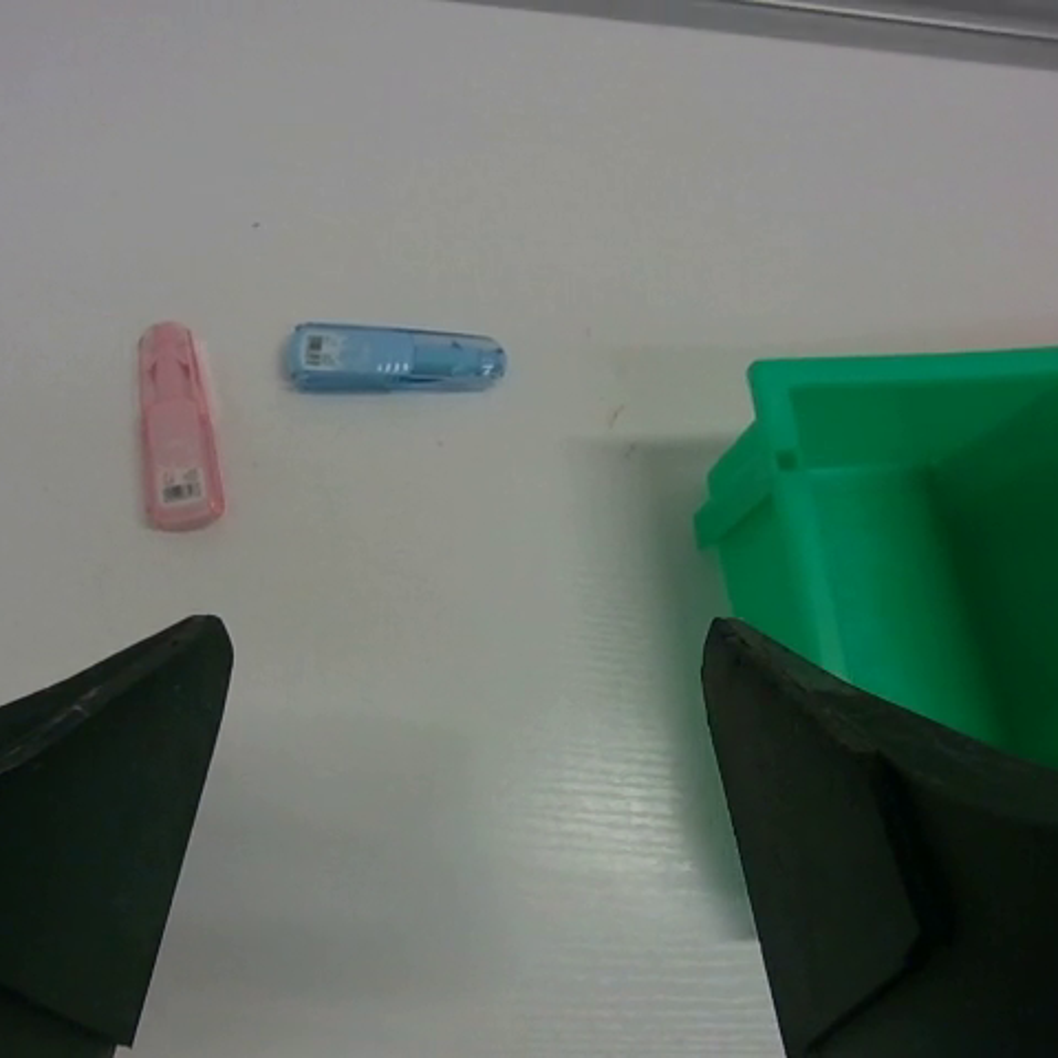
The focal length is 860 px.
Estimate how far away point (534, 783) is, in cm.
29.9
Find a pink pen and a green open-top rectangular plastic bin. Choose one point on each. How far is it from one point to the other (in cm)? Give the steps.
Pink pen: at (184, 483), depth ≈ 31.0 cm
Green open-top rectangular plastic bin: at (922, 519), depth ≈ 34.3 cm
Gap in the image plane ≈ 28.4 cm
Depth gap = 34.3 - 31.0 = 3.3 cm
Total distance = √(gap in the image plane² + depth gap²) = √(28.4² + 3.3²) = 28.6 cm
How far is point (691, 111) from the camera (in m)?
0.40
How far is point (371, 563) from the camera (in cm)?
32.0
